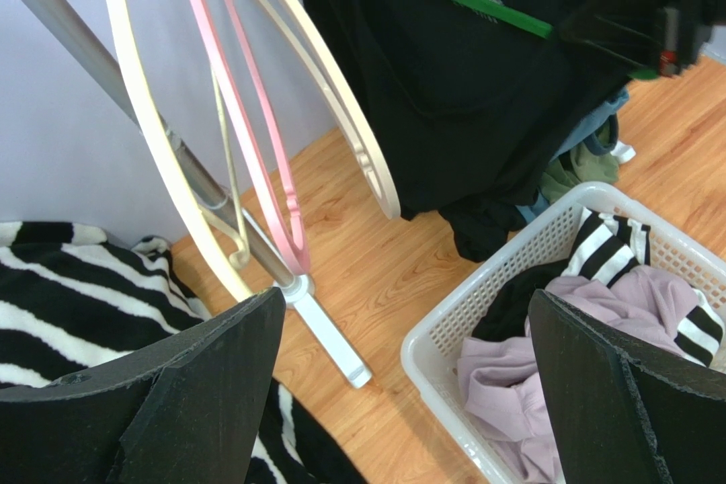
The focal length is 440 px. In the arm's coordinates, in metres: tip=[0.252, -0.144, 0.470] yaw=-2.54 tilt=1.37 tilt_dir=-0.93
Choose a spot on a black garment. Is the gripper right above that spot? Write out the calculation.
Black garment: pixel (499, 327)
Spot straight below the gripper: (469, 423)
Offset right in the picture ≈ 0.042 m
Offset up in the picture ≈ 0.118 m
Picture right, in the arm's axes = (cos(yaw), sin(yaw)) = (cos(-2.54), sin(-2.54)) = (-0.824, -0.566)
Picture up, in the arm's axes = (-sin(yaw), cos(yaw)) = (0.566, -0.824)
Move = offset right × picture right + offset up × picture up = 0.042 × (-0.824, -0.566) + 0.118 × (0.566, -0.824) = (0.032, -0.121) m
New position = tip + move = (0.252, -0.144) + (0.032, -0.121) = (0.284, -0.265) m
Length of the move = √(0.032² + (-0.121)²) = 0.125 m
Lined up (within 0.02 m)? 0.125 ≥ 0.02, so no
